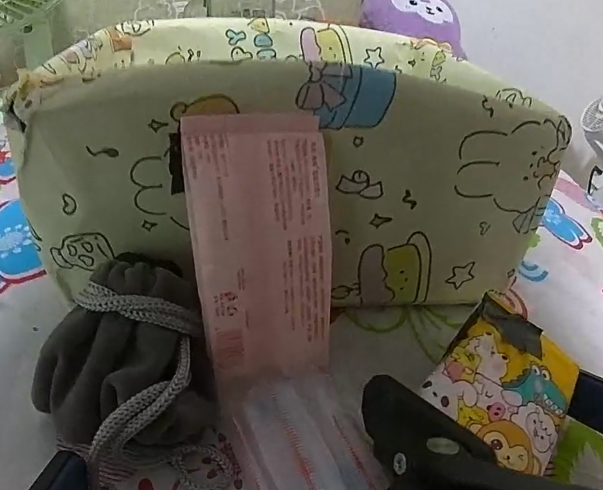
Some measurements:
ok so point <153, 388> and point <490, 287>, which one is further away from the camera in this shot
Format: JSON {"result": "point <490, 287>"}
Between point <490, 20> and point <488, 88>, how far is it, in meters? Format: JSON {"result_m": 0.56}
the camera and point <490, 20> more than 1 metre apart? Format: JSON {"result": false}
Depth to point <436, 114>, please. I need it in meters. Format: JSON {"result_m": 0.12}
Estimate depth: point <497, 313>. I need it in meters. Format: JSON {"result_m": 0.14}
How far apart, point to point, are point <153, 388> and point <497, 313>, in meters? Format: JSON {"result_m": 0.12}
